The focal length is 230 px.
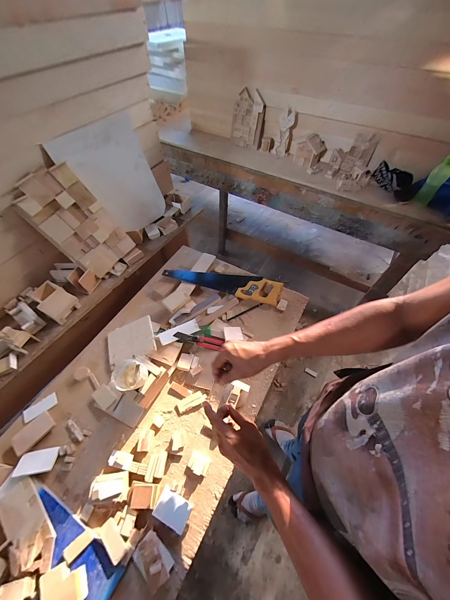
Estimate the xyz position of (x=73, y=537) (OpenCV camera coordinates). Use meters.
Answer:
(-0.295, 0.462, 0.445)

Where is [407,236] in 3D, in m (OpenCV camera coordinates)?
(0.859, -0.300, 1.078)

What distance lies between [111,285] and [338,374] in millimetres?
754

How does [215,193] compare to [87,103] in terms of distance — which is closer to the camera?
[87,103]

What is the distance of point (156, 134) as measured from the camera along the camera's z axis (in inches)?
35.61

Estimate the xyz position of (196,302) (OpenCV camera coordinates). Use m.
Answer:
(-0.096, 0.010, 0.780)

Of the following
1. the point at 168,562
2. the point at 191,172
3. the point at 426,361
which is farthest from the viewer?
the point at 191,172

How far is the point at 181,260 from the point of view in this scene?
87.5 cm

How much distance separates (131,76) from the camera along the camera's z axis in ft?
2.385

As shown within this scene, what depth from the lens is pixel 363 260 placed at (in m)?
1.822

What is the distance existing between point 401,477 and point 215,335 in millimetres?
498

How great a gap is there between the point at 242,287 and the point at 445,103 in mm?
1096

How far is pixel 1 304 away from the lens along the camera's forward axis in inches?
27.46

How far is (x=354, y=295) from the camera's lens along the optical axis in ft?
5.050

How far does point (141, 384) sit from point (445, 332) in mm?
536

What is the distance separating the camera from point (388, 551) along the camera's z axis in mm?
212

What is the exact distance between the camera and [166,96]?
59.59 inches

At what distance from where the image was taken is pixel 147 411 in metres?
0.585

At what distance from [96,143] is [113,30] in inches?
11.08

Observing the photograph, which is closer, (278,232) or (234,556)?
(234,556)

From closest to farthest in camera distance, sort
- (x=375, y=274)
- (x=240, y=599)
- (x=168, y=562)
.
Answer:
1. (x=168, y=562)
2. (x=240, y=599)
3. (x=375, y=274)

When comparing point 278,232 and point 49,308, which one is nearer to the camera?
point 49,308

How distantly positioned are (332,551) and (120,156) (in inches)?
41.86
